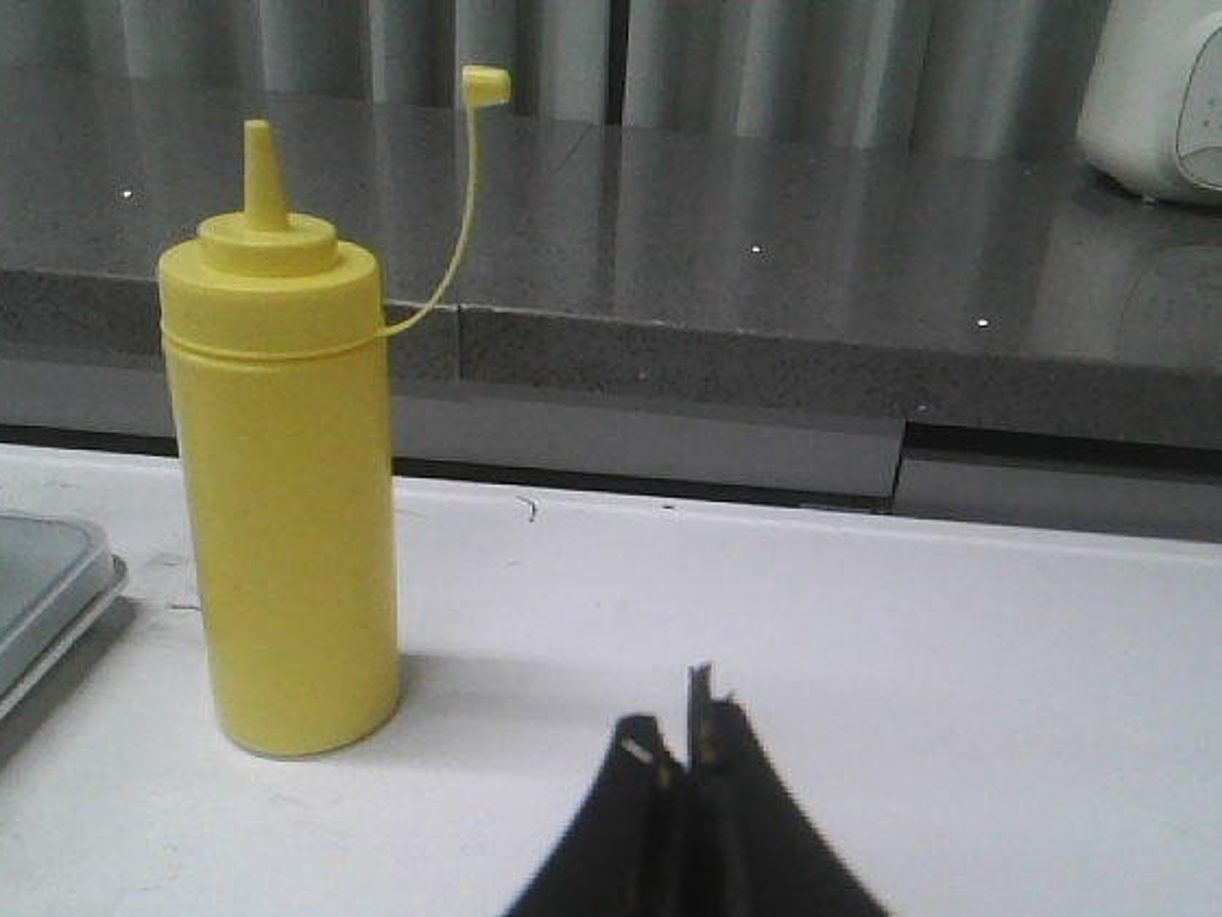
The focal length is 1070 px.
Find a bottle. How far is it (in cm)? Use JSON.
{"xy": [273, 339], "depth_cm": 29.7}
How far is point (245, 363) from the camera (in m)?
0.299
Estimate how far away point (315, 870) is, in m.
0.324
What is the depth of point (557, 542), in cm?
51.2
